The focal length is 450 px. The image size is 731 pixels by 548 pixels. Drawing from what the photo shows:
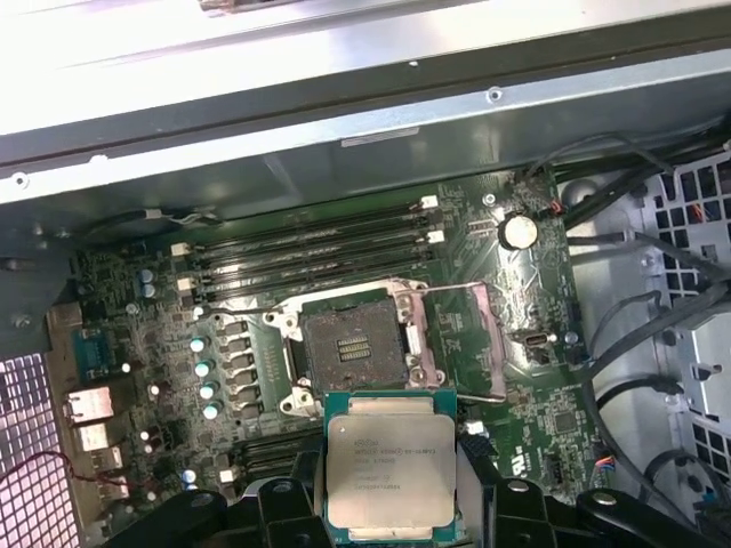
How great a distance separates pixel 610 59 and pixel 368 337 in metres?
0.19

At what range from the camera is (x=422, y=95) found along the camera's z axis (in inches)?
5.13

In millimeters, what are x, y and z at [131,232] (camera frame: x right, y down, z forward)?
(-135, -28, 262)

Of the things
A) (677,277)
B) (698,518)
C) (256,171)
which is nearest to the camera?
(256,171)

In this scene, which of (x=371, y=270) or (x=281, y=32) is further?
(x=281, y=32)

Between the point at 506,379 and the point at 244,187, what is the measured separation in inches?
7.63

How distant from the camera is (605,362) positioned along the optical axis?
0.813 feet

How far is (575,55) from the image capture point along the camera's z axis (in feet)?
0.43

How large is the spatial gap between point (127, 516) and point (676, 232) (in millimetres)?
376

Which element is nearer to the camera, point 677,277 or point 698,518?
point 698,518

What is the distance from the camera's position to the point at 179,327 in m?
0.28

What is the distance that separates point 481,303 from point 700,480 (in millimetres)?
190

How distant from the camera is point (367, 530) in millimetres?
153

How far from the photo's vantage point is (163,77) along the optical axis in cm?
29.5

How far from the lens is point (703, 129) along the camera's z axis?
0.26 meters

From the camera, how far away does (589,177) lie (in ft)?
0.98

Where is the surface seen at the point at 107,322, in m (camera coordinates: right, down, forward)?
(-0.159, 0.026, 0.279)

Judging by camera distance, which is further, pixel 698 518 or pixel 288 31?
pixel 288 31

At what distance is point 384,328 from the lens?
277 millimetres

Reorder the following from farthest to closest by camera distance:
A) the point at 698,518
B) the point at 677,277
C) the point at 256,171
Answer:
the point at 677,277, the point at 698,518, the point at 256,171

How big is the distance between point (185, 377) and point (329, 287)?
0.346 feet

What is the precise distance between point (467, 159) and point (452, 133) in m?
0.06

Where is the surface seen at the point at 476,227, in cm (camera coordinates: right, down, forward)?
(7.1, -3.3, 28.2)
